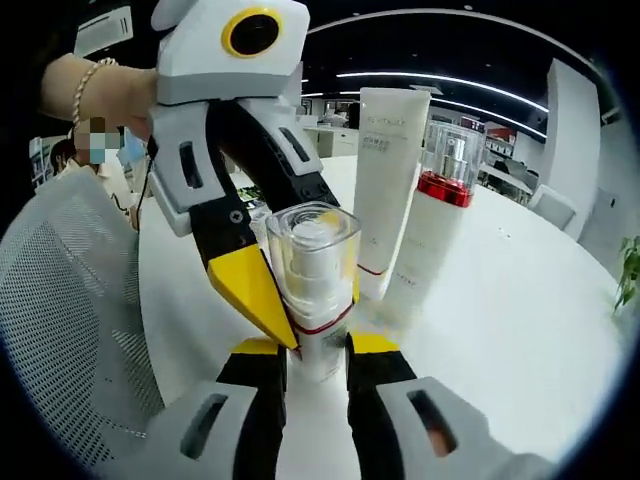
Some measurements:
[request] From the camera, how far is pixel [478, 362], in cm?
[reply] The depth is 13 cm.
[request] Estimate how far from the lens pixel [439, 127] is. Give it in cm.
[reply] Roughly 11 cm from the viewpoint.
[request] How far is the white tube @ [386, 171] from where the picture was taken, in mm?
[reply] Looks like 146 mm.
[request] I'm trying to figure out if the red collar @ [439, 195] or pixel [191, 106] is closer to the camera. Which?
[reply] Pixel [191, 106] is nearer the lens.
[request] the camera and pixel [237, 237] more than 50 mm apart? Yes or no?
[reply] Yes.
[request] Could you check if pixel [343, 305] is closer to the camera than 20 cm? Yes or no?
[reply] Yes.
